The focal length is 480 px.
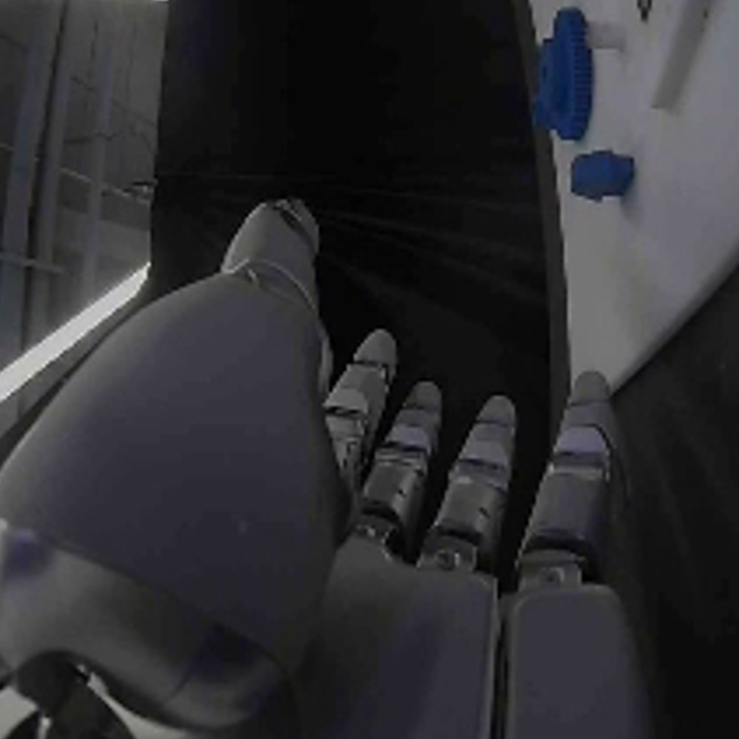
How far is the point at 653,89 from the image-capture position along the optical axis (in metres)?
0.112

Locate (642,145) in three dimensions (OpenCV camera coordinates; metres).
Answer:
(0.090, -0.051, 0.137)

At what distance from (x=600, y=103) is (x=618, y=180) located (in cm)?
4.7

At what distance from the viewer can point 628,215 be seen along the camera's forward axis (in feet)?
0.511

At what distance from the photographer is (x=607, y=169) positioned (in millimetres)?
145

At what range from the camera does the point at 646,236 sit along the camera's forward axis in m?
0.141

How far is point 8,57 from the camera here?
1711mm

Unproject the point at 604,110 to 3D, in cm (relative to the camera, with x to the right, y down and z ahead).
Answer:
(9.6, -7.5, 17.1)

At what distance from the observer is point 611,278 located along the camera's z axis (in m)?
0.178

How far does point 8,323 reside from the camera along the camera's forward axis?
176.3cm

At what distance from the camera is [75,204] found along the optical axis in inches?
82.89

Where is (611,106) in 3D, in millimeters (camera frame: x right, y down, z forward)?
(95, -73, 162)

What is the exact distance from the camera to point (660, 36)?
0.103 m
